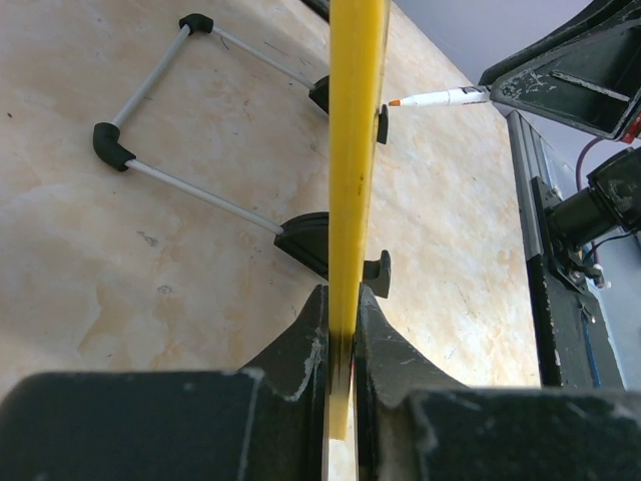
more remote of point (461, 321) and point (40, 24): point (461, 321)
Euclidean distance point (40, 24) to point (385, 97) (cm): 31
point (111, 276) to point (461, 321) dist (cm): 25
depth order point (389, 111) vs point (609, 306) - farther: point (609, 306)
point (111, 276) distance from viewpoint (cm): 18
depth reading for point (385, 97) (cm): 45
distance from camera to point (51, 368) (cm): 15
